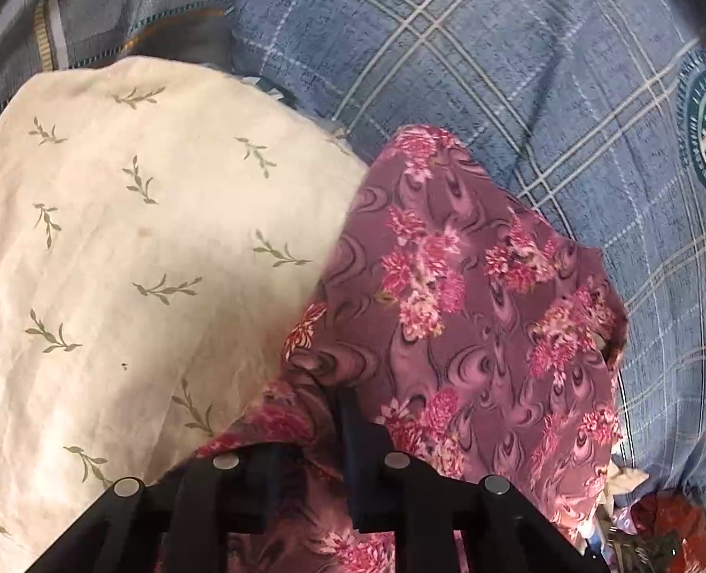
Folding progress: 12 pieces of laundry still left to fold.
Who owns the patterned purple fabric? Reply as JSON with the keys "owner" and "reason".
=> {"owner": null, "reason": "The photo does not show who owns the fabric."}
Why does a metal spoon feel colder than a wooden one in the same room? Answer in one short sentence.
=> Metal conducts heat away from your hand faster than wood does.
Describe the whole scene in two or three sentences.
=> Two black gripper fingers reach in from the bottom edge over a purple cloth with pink flowers. Beside it lies a pale cloth with a small leaf print, and both rest on blue plaid fabric. Part of a round emblem shows at the right edge.
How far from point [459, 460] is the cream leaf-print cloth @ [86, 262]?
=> 18.1cm
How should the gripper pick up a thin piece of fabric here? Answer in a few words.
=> Pinch a fold, lift gently
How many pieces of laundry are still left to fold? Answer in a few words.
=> 12 pieces
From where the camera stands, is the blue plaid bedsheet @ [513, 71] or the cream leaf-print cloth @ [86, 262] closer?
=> The cream leaf-print cloth
